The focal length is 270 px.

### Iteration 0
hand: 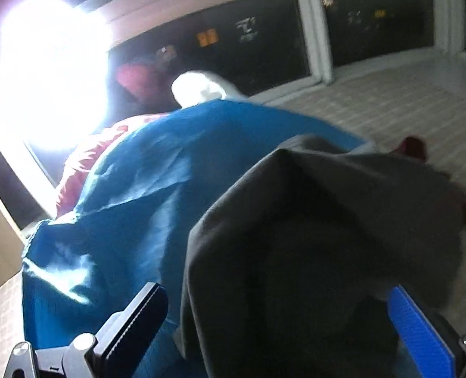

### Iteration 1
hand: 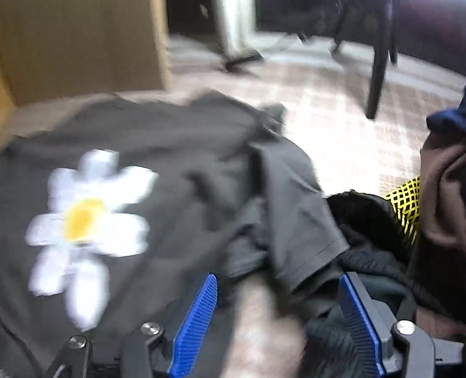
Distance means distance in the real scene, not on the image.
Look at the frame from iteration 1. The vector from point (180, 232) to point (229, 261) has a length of 6.5 cm.
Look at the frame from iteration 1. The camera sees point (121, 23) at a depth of 36.0 cm.
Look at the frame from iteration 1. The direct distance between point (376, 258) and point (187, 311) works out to 17.6 cm.
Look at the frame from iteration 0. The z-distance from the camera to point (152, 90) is 61.7 cm.
